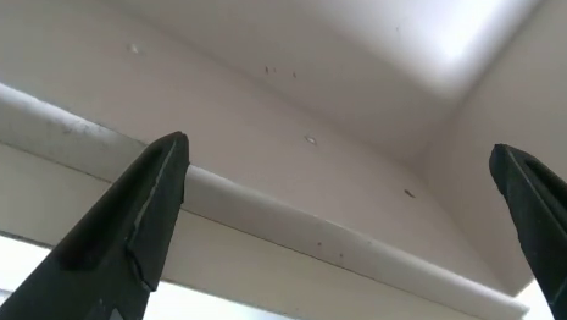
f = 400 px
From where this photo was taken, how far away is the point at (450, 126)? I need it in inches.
The camera is 11 in from the point at (450, 126).

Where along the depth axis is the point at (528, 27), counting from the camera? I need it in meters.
The point at (528, 27) sits about 0.26 m away.

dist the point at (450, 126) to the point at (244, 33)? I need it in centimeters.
Close to 16 cm.

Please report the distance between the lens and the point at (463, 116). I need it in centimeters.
That's 28 cm.

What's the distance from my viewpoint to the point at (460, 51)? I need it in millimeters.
I'd estimate 272 mm.

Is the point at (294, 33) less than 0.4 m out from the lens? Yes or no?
yes

